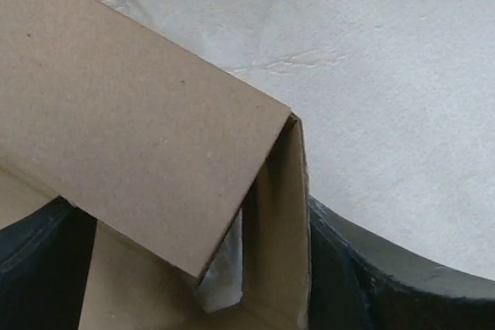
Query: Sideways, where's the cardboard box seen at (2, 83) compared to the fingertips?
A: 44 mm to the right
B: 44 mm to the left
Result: B
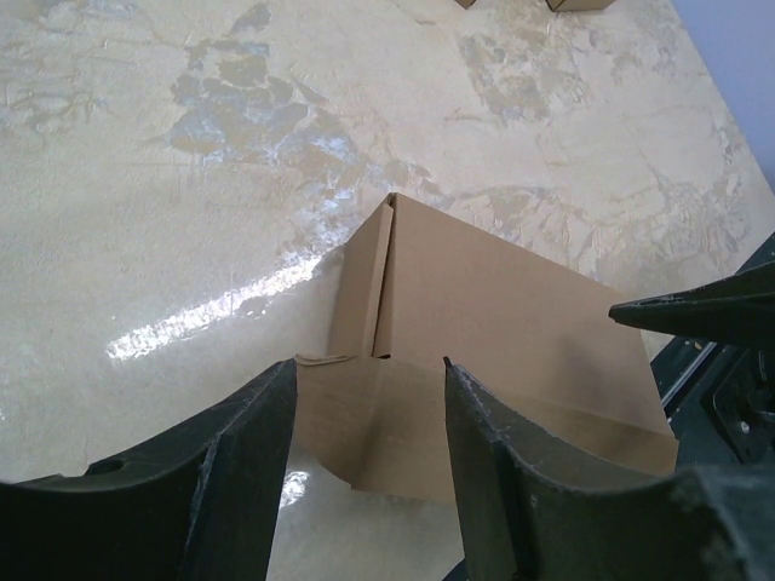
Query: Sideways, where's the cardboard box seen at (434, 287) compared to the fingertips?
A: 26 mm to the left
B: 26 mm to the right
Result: B
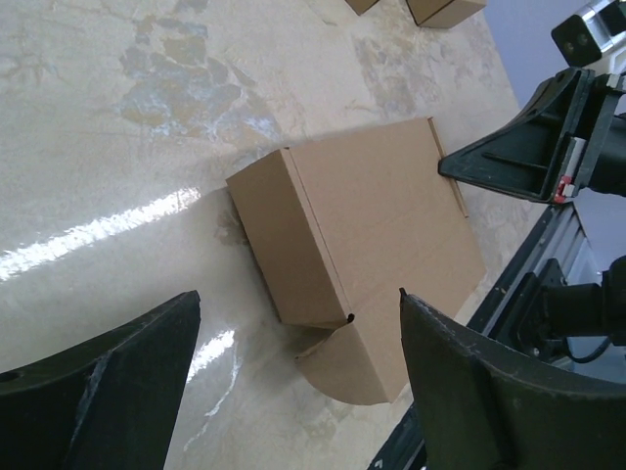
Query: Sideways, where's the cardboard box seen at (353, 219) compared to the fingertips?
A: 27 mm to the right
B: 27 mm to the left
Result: A
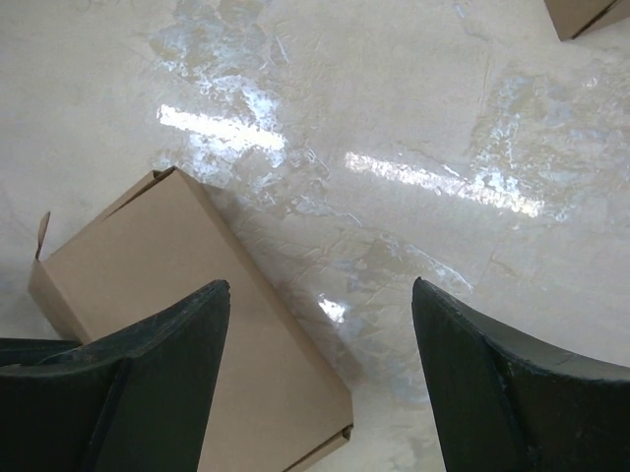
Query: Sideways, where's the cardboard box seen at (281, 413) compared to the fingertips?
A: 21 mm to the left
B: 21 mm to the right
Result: A
